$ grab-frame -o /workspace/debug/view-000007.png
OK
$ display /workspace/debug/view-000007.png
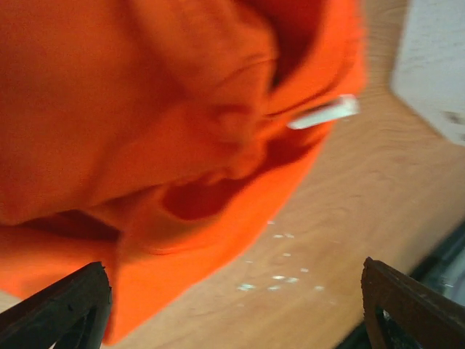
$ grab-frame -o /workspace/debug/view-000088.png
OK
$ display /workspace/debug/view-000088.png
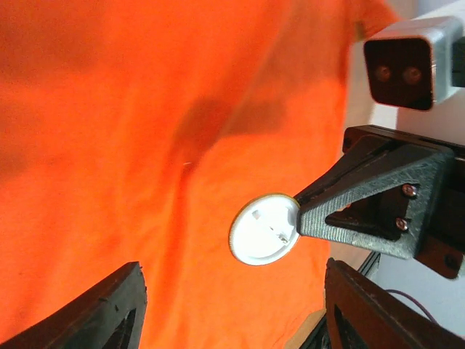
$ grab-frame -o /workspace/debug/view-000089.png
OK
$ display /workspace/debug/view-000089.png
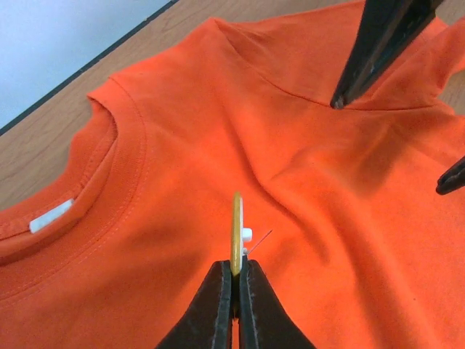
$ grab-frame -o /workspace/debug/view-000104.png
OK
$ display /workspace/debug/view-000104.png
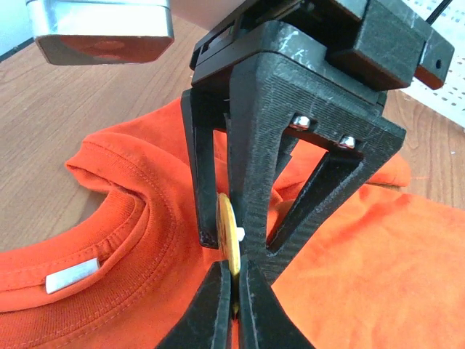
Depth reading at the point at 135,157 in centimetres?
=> roughly 19.8 cm
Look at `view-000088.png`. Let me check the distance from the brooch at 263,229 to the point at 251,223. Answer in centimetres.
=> roughly 0.8 cm
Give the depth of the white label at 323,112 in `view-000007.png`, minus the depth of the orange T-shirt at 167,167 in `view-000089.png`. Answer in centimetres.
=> -6.4 cm
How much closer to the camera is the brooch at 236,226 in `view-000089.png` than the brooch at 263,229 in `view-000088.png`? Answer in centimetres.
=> 5.0 cm
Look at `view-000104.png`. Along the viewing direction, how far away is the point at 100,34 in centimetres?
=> roughly 8.2 cm
